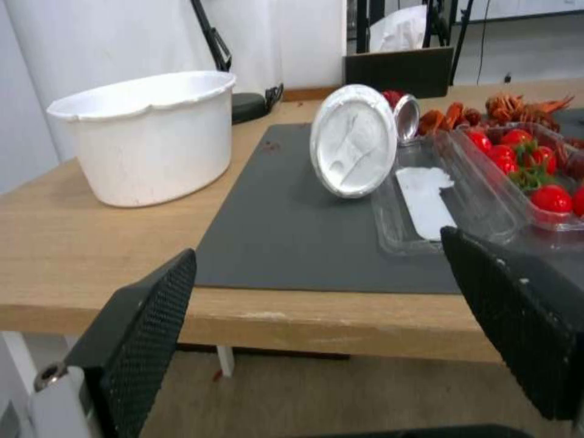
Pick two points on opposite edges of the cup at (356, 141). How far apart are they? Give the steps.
Physical size ≈ 8.7 cm
Opposite edges: (309, 141), (397, 141)
Size in the image = 397 - 309 = 88 px
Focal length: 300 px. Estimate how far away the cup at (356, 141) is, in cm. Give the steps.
Distance from the camera = focal length * physical size / size in the image = 300 * 8.7 / 88 = 29.7 cm
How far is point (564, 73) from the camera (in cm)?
241.0
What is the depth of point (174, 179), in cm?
35.7
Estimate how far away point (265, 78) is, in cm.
78.8
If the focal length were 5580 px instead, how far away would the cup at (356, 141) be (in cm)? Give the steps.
Distance from the camera = focal length * physical size / size in the image = 5580 * 8.7 / 88 = 551.7 cm
